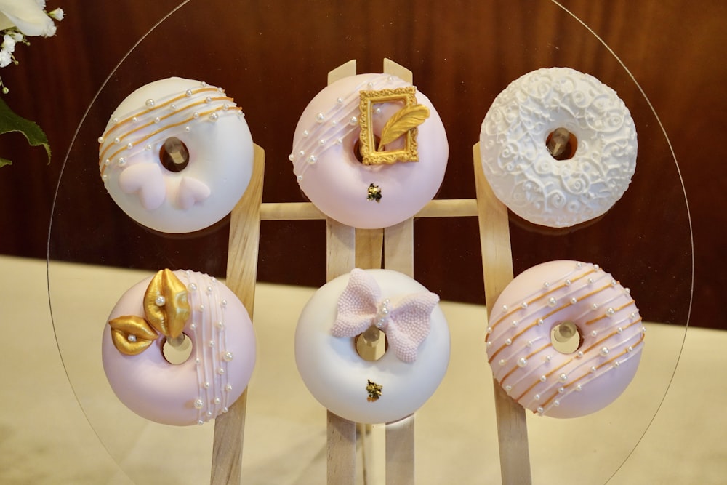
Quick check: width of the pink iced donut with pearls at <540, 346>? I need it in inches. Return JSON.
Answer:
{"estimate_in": 3.1}
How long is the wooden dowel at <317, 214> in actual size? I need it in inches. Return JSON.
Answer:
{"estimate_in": 4.7}
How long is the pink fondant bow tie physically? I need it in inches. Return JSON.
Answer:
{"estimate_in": 1.9}
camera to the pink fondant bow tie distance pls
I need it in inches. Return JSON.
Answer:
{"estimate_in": 20.1}
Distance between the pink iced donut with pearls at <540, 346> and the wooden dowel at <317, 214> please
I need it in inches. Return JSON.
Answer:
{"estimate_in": 5.6}
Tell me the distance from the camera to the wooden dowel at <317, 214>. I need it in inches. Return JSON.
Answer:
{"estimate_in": 22.6}
